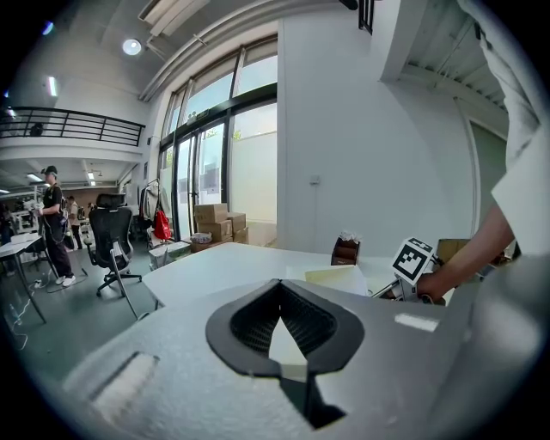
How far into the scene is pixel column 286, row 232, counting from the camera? Roughly 4.3 ft
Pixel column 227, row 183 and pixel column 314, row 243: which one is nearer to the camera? Pixel column 314, row 243
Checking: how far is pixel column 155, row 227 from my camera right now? Roughly 6.9 ft
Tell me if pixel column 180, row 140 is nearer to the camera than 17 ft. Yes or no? Yes
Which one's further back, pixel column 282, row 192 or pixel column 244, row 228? Pixel column 244, row 228
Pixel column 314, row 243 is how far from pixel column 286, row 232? Roughly 1.0 ft
